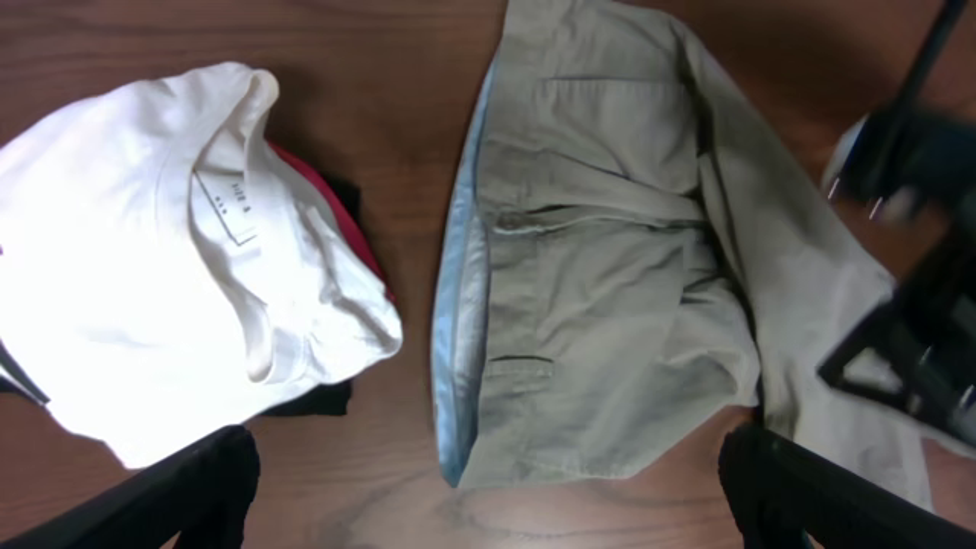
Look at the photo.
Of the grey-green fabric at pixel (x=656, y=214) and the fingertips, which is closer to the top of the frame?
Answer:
The grey-green fabric at pixel (x=656, y=214)
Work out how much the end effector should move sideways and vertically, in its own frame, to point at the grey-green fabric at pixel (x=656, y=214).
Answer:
Right: 0.146m / down: 0.073m
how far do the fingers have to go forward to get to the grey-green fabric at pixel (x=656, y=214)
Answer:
About 0.347m
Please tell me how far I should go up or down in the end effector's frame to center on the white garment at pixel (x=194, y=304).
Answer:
Down: 0.058m
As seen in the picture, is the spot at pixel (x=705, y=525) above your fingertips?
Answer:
No
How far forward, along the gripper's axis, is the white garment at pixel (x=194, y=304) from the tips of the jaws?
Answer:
About 0.158m
